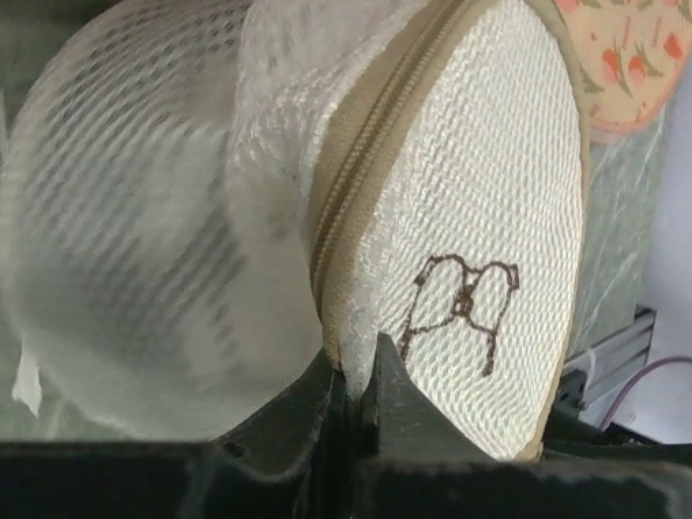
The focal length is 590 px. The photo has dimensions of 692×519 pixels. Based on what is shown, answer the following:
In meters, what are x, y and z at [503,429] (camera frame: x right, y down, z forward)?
(0.055, 0.059, 0.200)

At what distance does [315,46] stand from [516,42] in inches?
2.53

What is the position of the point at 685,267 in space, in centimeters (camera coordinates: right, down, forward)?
(38.8, 0.9, 64.2)

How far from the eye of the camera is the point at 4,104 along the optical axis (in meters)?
0.20

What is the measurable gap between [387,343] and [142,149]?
0.08 m

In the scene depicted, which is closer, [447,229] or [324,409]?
[324,409]

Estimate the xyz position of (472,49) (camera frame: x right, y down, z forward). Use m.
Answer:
(0.032, -0.052, 0.146)

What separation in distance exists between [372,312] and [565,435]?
1.241 feet

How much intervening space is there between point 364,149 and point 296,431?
0.06 metres

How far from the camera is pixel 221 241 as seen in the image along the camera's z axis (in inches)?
5.69

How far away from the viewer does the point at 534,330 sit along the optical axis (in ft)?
0.68

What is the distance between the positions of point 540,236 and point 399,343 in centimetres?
7.8

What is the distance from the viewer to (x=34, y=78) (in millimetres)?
200

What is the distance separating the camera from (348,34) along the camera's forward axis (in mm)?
133

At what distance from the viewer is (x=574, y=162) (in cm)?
21.1

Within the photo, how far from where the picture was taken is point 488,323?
0.19 m

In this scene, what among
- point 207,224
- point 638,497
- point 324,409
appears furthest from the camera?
point 207,224

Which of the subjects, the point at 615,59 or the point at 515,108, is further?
the point at 615,59

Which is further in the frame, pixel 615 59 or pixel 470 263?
pixel 615 59

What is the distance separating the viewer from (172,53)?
0.16 metres

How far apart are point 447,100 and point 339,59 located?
0.03 metres

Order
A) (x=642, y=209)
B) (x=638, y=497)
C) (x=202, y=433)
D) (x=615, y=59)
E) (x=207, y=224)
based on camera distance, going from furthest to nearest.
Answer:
(x=642, y=209)
(x=615, y=59)
(x=202, y=433)
(x=207, y=224)
(x=638, y=497)

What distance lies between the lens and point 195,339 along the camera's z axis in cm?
15.7
